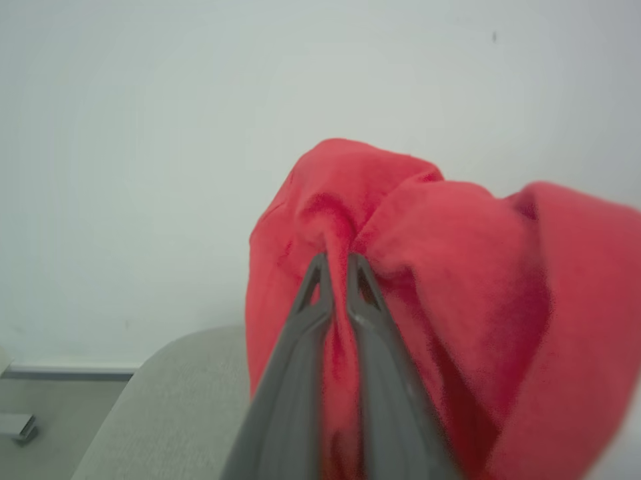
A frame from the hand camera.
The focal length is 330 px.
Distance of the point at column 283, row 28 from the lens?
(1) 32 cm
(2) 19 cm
(1) 32 cm
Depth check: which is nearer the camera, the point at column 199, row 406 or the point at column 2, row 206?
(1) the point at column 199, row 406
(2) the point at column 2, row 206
(1) the point at column 199, row 406
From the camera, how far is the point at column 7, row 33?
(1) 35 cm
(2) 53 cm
(1) 35 cm
